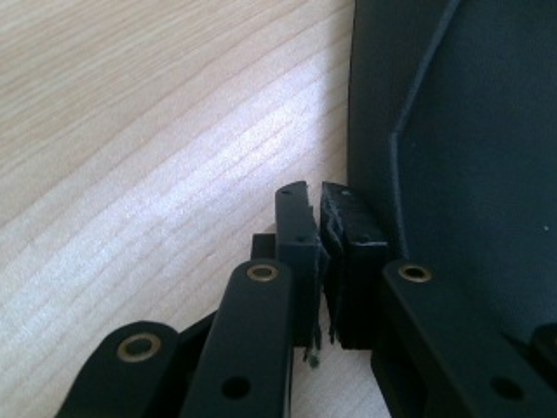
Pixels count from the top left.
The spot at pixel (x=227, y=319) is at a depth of 5.9 centimeters.
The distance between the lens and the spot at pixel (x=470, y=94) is 11.2 centimeters.
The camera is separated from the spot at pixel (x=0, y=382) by 9.4 centimeters.
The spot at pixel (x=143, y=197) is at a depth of 11.0 centimeters.
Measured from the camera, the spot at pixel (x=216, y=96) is 12.0 centimeters away.
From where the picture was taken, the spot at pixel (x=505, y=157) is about 10.7 centimeters away.
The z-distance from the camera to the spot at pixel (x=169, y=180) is 11.2 centimeters.
